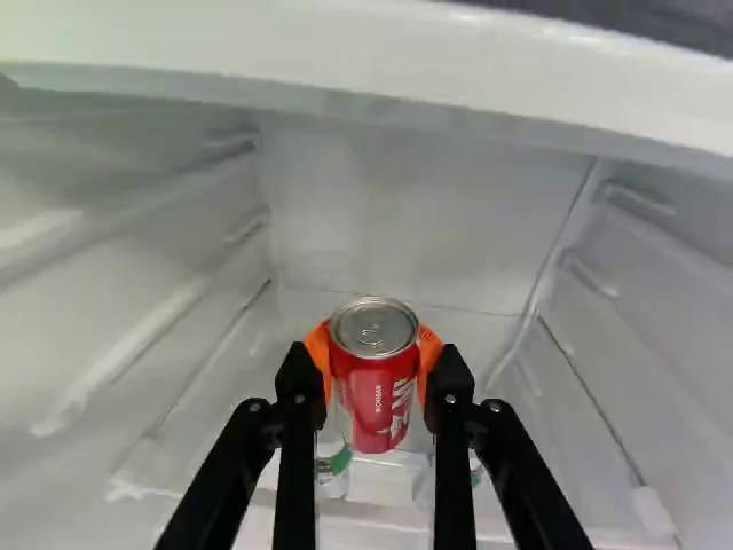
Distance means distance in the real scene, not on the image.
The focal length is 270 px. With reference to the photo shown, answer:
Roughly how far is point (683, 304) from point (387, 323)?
225 mm

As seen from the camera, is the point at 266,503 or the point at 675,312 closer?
the point at 266,503

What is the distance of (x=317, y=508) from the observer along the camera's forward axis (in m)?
0.178

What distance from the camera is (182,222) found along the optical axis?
0.680 feet

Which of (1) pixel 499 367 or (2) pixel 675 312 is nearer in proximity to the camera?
(2) pixel 675 312

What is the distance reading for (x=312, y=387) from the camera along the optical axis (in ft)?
0.439

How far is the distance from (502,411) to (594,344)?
231 millimetres

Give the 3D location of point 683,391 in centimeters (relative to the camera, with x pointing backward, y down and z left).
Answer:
(-19.2, 7.7, -22.3)

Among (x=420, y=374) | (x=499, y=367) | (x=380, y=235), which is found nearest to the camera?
(x=420, y=374)

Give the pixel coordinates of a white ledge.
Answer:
(367, 85)

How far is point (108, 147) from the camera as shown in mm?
143

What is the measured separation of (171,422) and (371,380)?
186 mm

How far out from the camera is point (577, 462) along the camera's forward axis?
275mm

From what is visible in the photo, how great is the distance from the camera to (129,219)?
0.536 ft

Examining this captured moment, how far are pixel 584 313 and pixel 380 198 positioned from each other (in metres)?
0.261

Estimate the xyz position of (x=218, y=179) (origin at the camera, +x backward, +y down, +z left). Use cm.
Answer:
(-24.0, -9.4, 14.1)

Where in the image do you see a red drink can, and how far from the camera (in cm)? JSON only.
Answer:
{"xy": [376, 397], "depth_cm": 16.9}

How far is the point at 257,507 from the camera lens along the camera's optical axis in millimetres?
173

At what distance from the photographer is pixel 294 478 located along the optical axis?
9.3 cm
